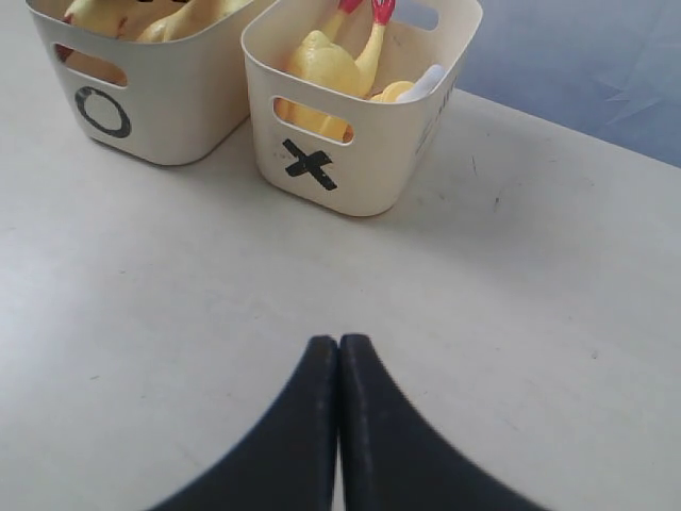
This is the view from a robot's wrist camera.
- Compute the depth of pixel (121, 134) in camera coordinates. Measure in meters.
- 0.524 m
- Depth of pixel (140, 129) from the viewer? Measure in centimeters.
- 51.1 cm
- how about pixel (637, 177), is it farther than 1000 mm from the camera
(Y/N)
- N
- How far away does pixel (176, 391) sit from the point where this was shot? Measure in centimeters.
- 38.7 cm
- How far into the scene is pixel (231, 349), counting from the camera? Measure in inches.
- 16.3 in
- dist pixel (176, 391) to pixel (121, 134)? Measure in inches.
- 10.7 in
